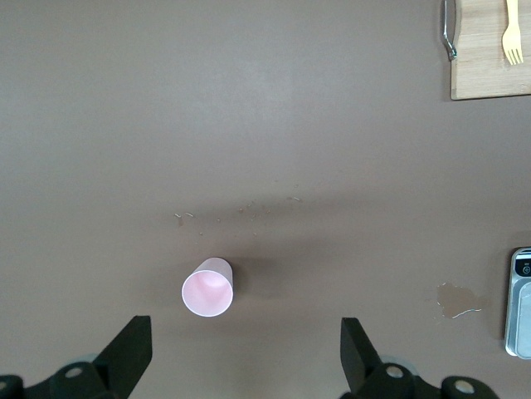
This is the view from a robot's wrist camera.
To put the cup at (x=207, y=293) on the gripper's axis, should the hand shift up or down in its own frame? down
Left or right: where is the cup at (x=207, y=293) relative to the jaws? left
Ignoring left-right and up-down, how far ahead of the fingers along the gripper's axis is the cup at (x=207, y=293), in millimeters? 358
